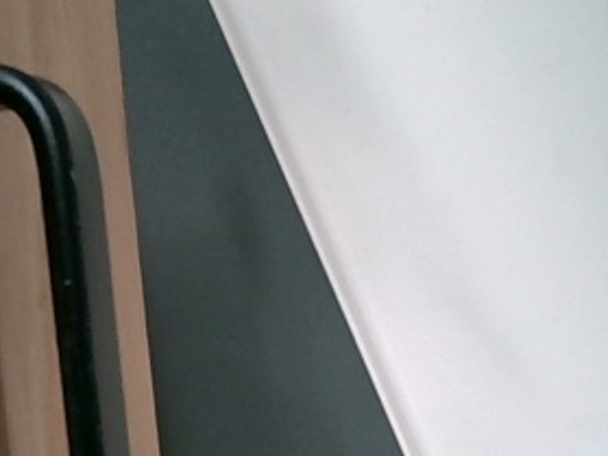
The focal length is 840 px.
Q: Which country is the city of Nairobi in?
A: Kenya
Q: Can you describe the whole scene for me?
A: A plain white surface with a straight, slanted edge fills the right side, next to a dark grey area. On the left is a light brown, wood-like surface with a curved black bar in front of it. The view is close up and slightly blurry.
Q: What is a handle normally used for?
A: Gripping, pulling or carrying something
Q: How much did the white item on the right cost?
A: The photo can't tell us its price.
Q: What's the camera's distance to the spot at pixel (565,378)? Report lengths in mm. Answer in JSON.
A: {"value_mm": 375}
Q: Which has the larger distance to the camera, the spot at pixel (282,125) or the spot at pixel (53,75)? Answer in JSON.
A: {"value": "spot at pixel (282,125)"}
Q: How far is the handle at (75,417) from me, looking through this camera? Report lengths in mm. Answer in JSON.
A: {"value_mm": 142}
